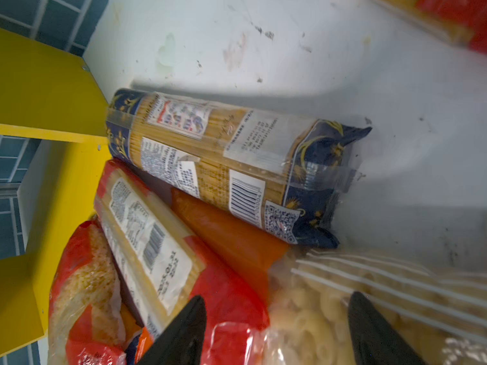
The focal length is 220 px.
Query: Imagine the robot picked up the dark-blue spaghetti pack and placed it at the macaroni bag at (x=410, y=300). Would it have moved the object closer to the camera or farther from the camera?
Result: closer
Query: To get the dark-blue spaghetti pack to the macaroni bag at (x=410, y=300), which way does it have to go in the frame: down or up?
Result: down
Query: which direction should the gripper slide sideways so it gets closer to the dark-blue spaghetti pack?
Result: left
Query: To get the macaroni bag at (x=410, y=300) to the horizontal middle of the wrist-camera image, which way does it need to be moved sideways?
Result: left
